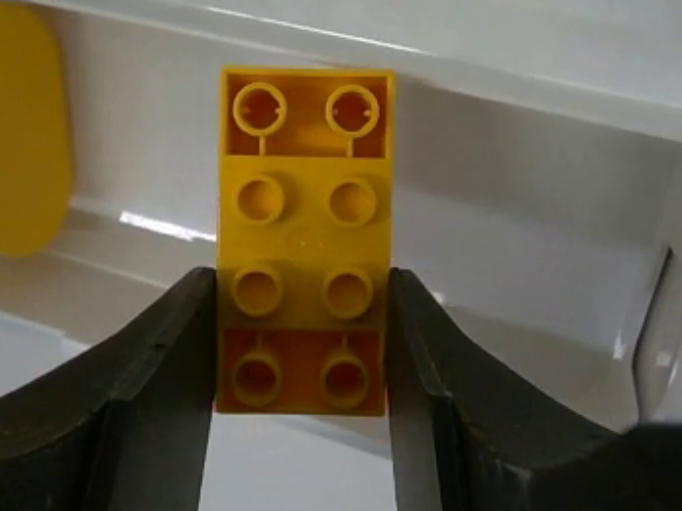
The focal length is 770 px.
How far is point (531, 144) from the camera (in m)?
0.18
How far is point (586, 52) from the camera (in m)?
0.17
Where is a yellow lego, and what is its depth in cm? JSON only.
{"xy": [307, 134], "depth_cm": 14.0}
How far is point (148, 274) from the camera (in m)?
0.22
